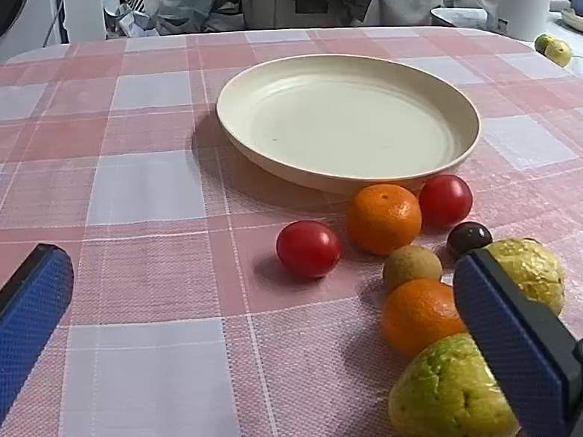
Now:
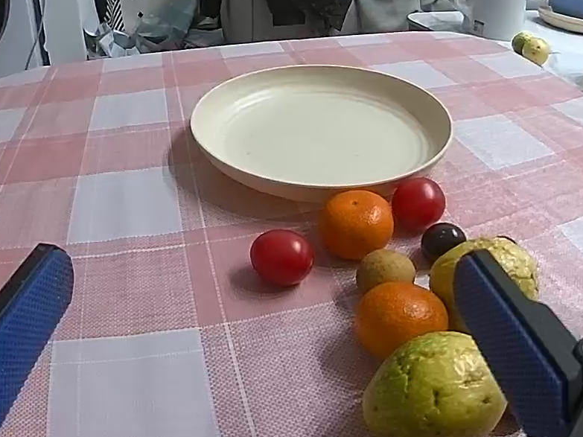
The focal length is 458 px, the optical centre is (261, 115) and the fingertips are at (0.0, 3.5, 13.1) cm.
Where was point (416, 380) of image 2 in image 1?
[447, 382]
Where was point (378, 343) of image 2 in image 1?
[405, 341]
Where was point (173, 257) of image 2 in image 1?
[196, 243]
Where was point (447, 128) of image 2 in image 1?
[475, 126]
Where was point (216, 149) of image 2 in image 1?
[242, 134]
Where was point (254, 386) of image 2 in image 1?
[276, 380]
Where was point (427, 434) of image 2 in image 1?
[454, 436]
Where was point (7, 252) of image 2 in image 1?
[23, 231]
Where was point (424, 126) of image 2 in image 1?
[452, 123]
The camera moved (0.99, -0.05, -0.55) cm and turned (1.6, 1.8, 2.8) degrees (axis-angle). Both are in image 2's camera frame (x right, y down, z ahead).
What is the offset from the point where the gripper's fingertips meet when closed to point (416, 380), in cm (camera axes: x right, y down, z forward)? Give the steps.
Match in image 1: (447, 382)
Lens distortion: too large to triangulate
Depth by eye ≈ 13.0 cm
Right of the camera ≈ 5.3 cm
Down from the camera ≈ 9.0 cm
From the fingertips = (right, down, depth) − fingertips = (5.3, 9.0, 13.0) − (0.0, 3.5, 13.1) = (5.3, 5.5, -0.1) cm
Between the fingers? no
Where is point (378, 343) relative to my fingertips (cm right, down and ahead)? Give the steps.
Match in image 1: (405, 341)
Lens distortion: too large to triangulate
Depth by eye ≈ 17.0 cm
Right of the camera ≈ 4.9 cm
Down from the camera ≈ 9.5 cm
From the fingertips = (right, down, depth) − fingertips = (4.9, 9.5, 17.0) − (0.0, 3.5, 13.1) = (4.9, 6.0, 3.9) cm
Between the fingers? no
